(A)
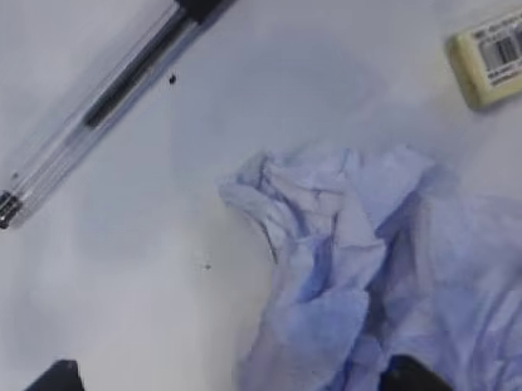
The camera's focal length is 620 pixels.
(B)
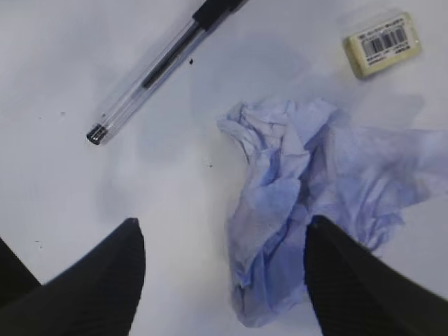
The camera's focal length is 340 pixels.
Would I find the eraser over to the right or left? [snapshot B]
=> right
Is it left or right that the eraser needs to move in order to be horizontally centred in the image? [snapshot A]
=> left
